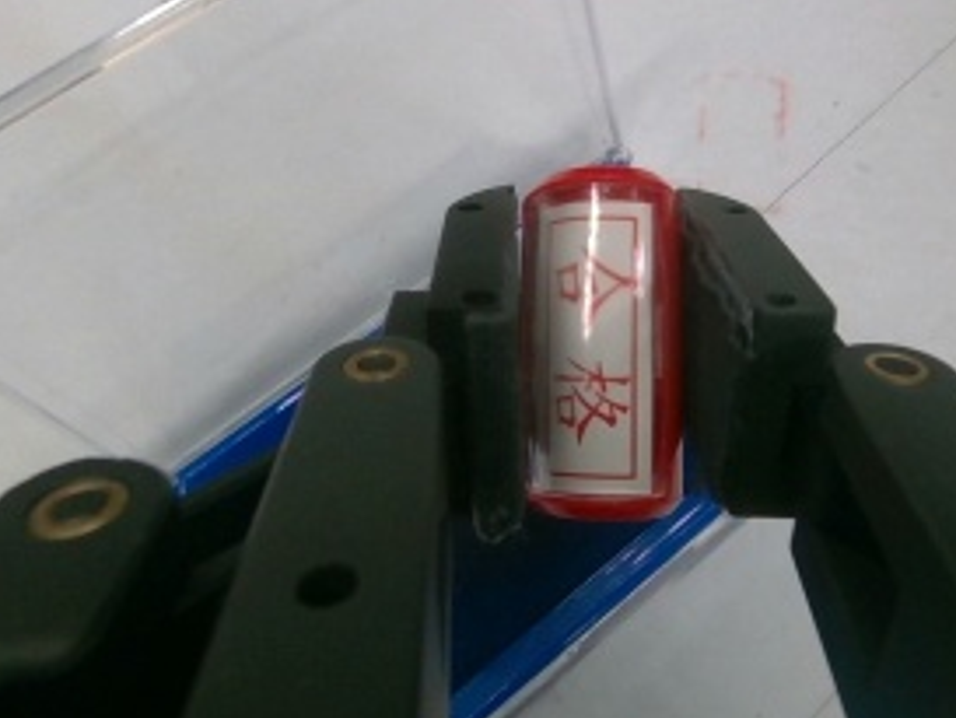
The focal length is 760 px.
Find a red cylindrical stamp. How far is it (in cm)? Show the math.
Pixel: (600, 334)
Opposite edges: (598, 166), (603, 516)
Apparent size = √((603 - 598)² + (516 - 166)²) = 350 px
Real size ≈ 4.8 cm
Depth = focal length × real size / apparent size = 760 × 4.8 / 350 = 10.4 cm
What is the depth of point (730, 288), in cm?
8.9
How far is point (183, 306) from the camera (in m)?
0.20
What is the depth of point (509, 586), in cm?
16.3
